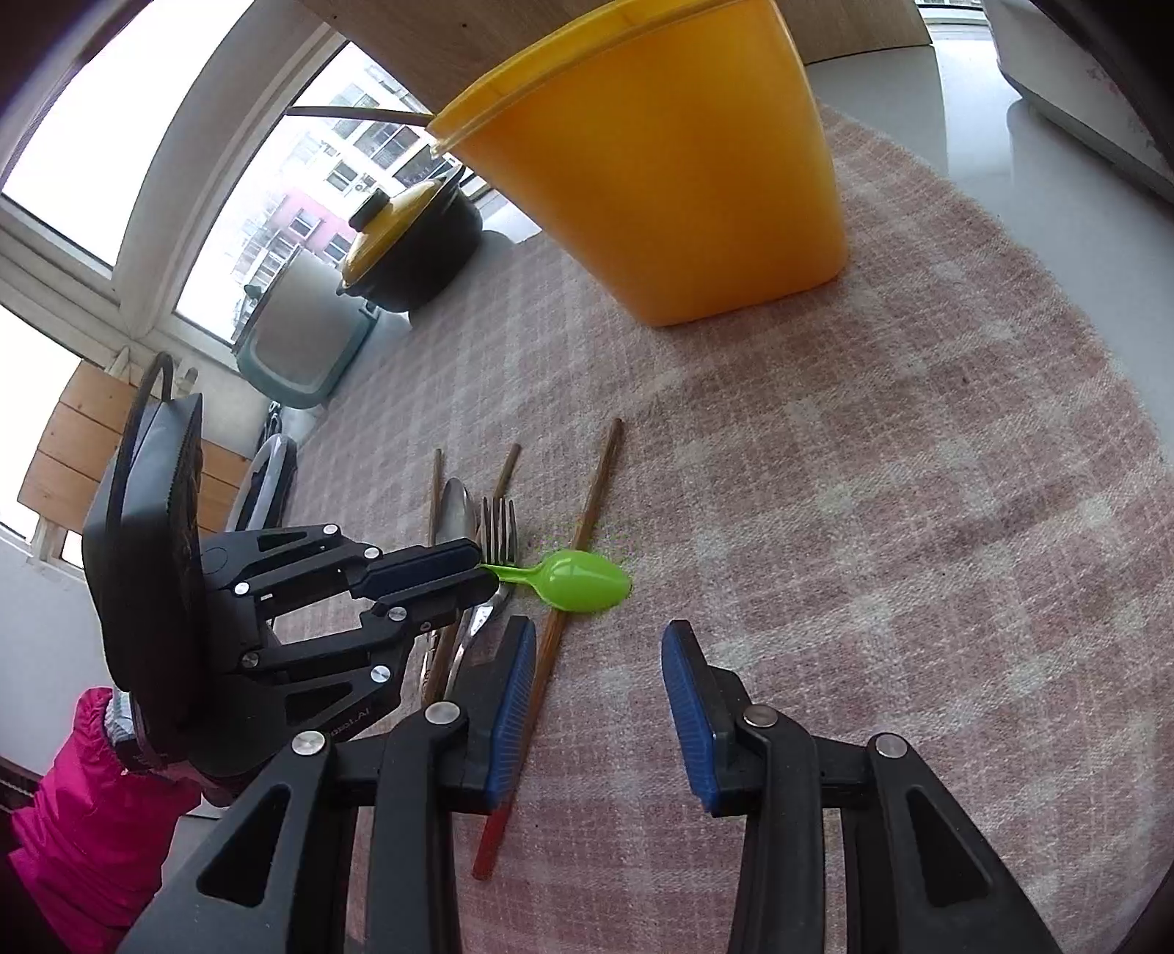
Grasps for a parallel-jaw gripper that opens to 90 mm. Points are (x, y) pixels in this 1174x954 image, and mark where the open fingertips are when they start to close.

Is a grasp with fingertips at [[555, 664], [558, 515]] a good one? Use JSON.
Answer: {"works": true}

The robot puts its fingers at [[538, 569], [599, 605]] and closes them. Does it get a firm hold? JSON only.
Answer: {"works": false, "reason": "too_narrow"}

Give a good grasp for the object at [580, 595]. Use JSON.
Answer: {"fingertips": [[557, 537], [557, 640]]}

